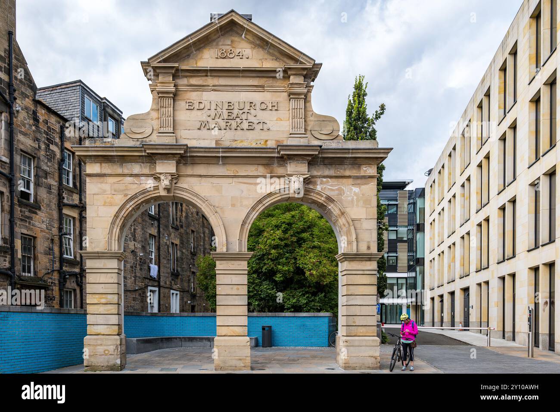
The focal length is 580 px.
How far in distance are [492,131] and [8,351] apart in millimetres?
25755

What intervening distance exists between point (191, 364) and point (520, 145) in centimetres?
1742

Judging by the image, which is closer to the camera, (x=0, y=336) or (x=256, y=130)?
(x=0, y=336)

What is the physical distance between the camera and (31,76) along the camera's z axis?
21906 mm

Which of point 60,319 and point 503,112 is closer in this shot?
point 60,319

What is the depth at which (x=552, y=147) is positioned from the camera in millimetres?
21797

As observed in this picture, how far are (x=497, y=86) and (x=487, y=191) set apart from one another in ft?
20.1

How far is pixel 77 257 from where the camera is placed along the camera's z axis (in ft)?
80.6

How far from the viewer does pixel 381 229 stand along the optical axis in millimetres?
27297

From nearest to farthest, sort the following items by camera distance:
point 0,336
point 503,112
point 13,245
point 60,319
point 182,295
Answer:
point 0,336
point 60,319
point 13,245
point 503,112
point 182,295

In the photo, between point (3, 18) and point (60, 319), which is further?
point (3, 18)

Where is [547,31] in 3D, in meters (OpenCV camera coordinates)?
(10.43, -6.79, 22.55)

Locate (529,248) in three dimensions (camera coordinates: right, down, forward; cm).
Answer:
(1051, 179, 2441)

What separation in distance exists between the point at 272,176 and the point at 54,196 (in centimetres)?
1120

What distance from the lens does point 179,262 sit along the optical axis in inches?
1410

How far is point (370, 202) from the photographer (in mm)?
16172

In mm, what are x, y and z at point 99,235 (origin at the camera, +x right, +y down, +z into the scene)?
(-4878, 810, 15664)

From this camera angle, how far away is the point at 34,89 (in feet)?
72.5

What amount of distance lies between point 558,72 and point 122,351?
694 inches

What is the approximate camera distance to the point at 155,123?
16.3 meters

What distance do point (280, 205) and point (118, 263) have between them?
520 inches

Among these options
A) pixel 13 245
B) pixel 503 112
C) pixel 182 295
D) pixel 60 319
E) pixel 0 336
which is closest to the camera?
pixel 0 336

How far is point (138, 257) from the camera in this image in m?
29.2
